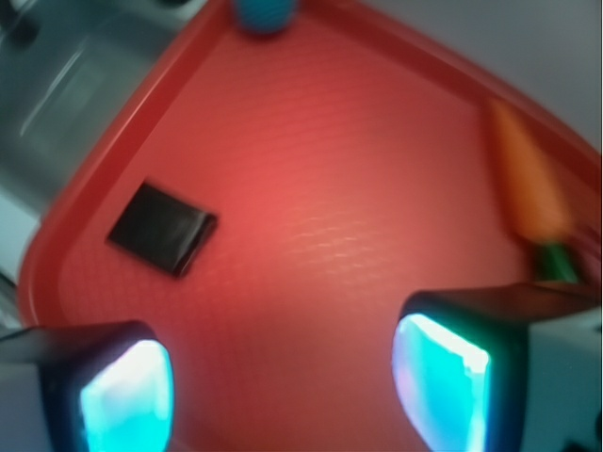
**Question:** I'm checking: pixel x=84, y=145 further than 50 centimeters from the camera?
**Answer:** no

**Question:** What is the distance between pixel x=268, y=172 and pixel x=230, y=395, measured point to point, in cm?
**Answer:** 13.2 centimeters

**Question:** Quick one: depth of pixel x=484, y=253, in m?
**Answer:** 0.186 meters

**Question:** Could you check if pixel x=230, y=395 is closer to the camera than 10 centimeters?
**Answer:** no

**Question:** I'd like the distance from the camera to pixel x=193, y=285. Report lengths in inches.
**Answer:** 7.2 inches

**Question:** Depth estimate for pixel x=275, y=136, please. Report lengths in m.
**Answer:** 0.199 meters

